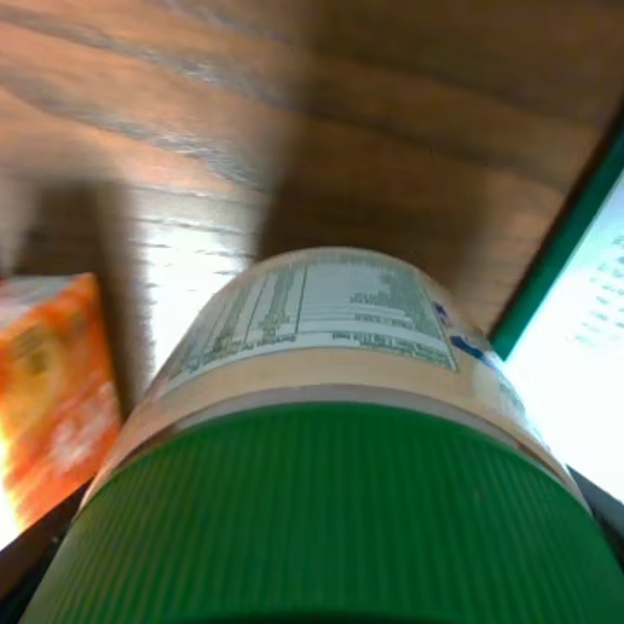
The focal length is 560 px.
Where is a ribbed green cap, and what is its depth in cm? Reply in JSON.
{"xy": [325, 512], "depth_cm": 5.3}
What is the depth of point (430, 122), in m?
0.13
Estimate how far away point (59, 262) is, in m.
0.15
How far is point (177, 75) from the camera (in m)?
0.13
